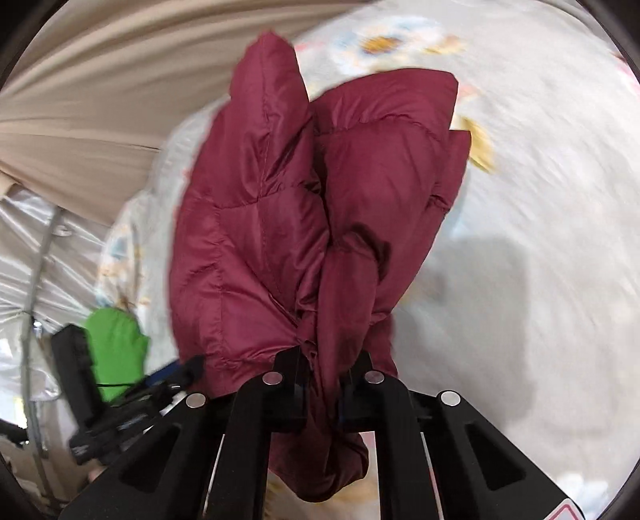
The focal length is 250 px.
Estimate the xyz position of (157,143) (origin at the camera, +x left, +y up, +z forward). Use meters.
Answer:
(0.442, 0.329, 0.471)

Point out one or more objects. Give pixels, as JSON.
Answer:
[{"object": "jacket", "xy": [304, 224]}]

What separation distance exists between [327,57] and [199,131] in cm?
35.3

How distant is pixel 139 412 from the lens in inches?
4.06

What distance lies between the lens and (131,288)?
56.4 cm

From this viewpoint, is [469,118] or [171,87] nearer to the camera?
[469,118]

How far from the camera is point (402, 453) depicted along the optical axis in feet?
0.14

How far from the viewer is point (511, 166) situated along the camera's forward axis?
125 mm

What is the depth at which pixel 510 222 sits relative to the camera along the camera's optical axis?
0.411 feet

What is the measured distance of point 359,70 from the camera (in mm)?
221

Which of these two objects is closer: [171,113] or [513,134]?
[513,134]

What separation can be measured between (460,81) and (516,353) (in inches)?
9.23

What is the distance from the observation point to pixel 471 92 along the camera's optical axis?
14.8 cm

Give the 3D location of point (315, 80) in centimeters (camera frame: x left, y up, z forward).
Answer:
(1.3, 25.1, 25.8)

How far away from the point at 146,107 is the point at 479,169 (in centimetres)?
62.6

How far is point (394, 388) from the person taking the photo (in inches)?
2.60

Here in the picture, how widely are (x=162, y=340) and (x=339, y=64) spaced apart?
594 mm

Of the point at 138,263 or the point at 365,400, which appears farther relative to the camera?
the point at 138,263
